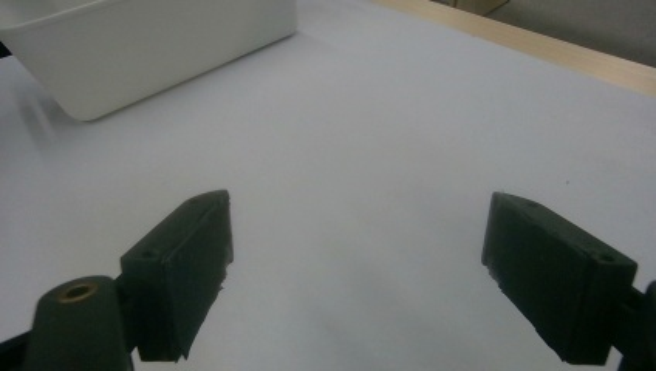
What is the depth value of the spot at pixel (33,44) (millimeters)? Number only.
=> 259
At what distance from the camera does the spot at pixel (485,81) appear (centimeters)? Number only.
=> 31.0
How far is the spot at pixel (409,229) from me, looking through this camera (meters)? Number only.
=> 0.217
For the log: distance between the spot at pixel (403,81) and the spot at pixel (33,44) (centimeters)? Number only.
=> 30.7
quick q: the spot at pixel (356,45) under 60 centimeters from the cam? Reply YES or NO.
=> YES.
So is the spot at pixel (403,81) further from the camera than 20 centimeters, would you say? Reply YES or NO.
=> YES.
